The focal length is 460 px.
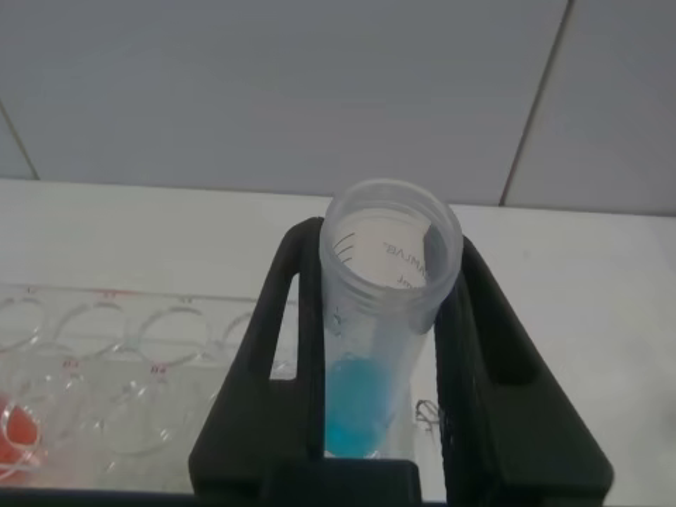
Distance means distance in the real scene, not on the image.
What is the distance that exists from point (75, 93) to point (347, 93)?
7.77 inches

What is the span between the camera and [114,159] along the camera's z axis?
1.205ft

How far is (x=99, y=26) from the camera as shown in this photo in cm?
29.8

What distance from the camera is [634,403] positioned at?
0.255m

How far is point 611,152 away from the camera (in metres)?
0.347

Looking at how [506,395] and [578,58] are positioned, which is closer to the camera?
[506,395]

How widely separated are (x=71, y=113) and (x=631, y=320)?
42.3cm

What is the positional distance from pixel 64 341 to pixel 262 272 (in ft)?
0.416

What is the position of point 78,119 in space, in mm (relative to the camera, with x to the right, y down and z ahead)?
(-196, -102, 344)

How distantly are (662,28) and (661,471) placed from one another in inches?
10.27

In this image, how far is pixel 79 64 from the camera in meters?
0.315

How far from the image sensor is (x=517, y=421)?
0.071 meters

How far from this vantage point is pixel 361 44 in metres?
0.300

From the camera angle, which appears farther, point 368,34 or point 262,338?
point 368,34

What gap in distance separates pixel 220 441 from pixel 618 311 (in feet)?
1.036

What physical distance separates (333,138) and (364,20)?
0.087 meters

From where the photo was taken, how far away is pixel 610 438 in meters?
0.240

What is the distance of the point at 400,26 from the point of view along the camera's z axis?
29.1 centimetres

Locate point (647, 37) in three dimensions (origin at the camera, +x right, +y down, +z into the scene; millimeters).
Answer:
(197, -138, 290)

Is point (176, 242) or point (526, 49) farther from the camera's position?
point (176, 242)

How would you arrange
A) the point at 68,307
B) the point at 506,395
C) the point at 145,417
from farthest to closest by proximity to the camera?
the point at 68,307
the point at 145,417
the point at 506,395

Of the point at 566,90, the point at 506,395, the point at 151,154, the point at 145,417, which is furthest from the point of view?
the point at 151,154

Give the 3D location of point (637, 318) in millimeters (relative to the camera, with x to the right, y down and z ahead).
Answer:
(199, 44, 301)
